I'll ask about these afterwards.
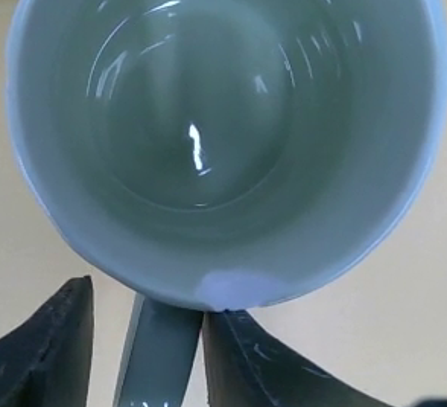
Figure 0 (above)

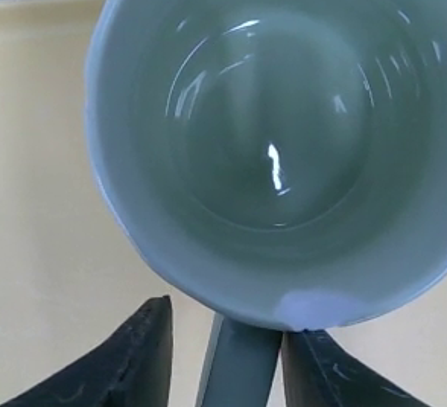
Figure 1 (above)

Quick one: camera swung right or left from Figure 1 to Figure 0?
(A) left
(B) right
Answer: B
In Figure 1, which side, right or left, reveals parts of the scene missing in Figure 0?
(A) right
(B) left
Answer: B
